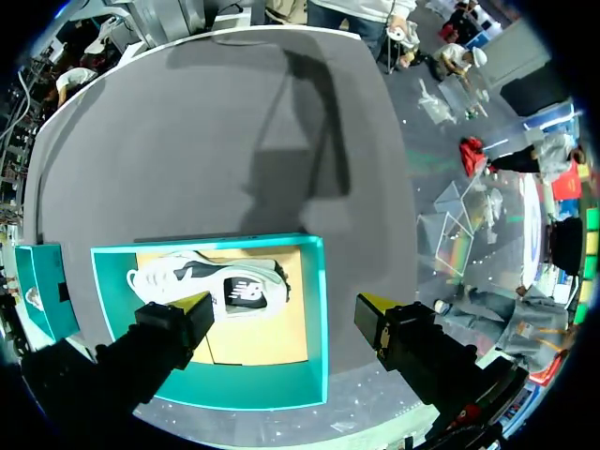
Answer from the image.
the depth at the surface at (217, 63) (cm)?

36.0

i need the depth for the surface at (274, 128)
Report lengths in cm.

37.4

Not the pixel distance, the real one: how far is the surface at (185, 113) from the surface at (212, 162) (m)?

0.154

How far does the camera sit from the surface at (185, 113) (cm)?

35.0

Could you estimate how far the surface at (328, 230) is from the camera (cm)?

38.3

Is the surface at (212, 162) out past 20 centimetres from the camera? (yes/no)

Yes.

